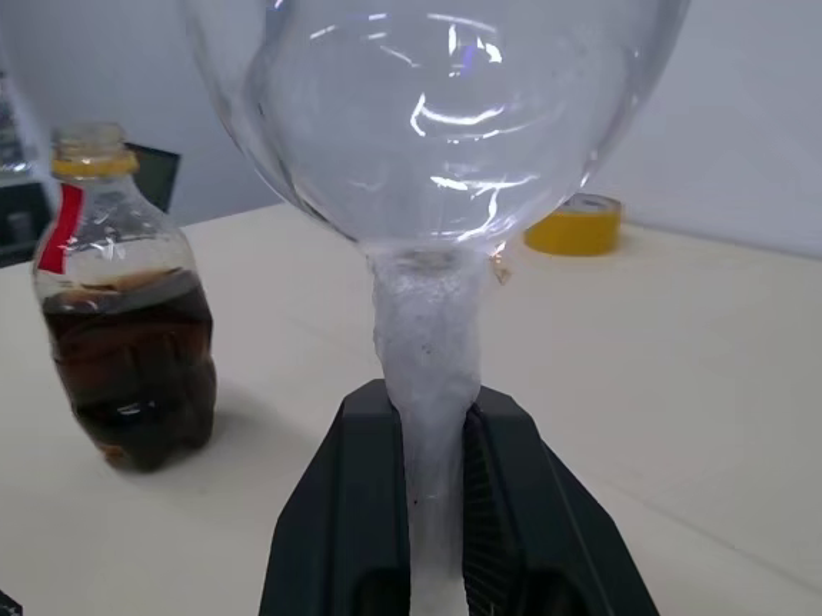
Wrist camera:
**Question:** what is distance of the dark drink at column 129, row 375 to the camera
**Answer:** 26.2 cm

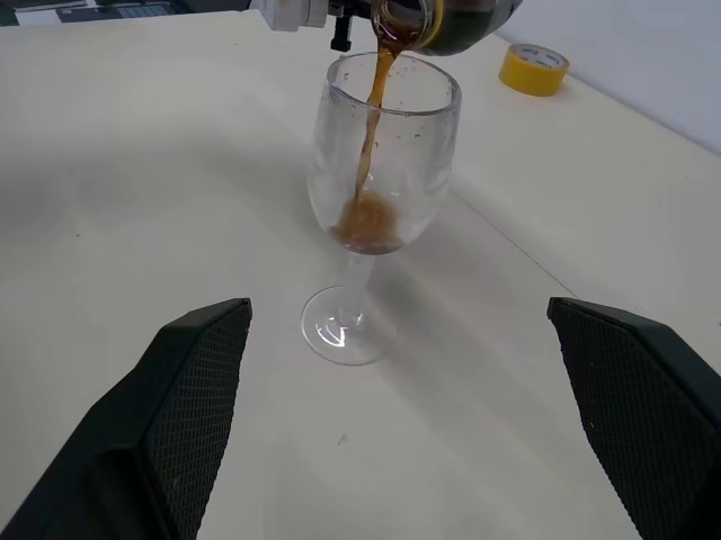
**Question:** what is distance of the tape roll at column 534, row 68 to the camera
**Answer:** 62.4 cm

